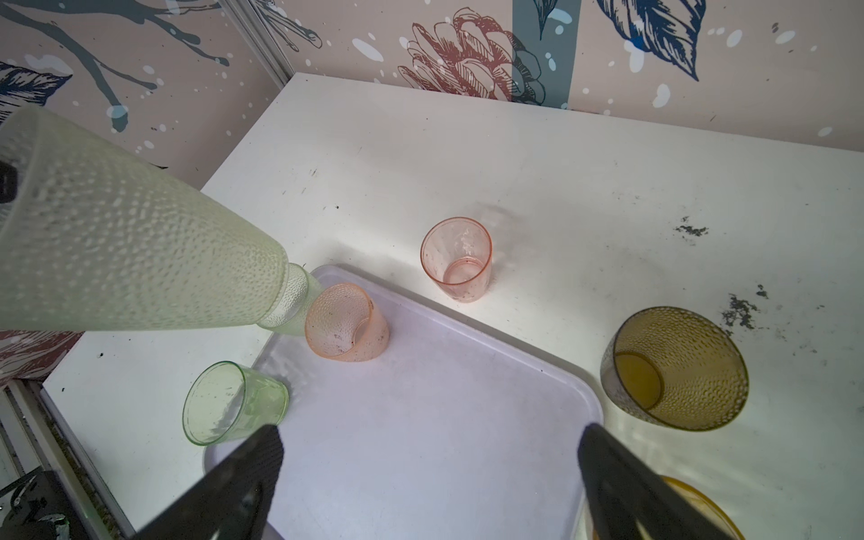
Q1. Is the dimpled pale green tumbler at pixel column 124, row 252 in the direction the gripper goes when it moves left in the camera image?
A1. yes

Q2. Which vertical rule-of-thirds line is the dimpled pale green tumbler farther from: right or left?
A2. right

